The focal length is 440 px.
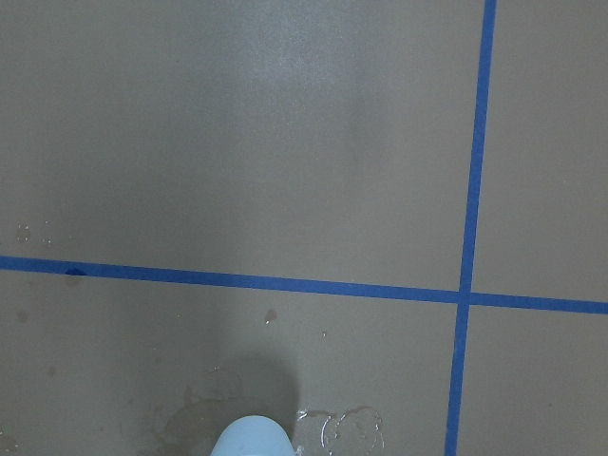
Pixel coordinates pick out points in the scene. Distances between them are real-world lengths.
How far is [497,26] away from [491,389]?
29.8 centimetres

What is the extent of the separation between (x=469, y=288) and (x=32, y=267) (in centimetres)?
33.8

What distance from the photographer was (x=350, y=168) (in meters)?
0.347

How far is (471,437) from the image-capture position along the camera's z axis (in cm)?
35.6

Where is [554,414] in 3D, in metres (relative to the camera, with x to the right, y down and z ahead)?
(0.208, 0.157, 0.363)

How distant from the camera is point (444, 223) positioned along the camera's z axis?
35.4 centimetres

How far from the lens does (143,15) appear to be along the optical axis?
0.333 meters

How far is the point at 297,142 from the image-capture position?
1.126 feet

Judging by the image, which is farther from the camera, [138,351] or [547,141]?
[547,141]

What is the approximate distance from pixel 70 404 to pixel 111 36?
0.915 ft

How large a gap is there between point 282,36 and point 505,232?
0.238m

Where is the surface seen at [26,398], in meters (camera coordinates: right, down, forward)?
(-0.207, 0.128, 0.325)

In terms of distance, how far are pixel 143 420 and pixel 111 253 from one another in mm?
130

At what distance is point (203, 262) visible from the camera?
33.7 centimetres

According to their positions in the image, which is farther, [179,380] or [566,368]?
[566,368]

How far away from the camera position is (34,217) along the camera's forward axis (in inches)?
12.83

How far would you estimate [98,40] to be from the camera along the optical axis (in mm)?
330

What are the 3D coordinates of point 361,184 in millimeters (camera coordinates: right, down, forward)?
(45, -33, 348)

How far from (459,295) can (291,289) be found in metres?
0.137

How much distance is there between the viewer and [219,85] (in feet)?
1.108

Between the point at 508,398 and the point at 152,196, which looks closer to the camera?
the point at 152,196
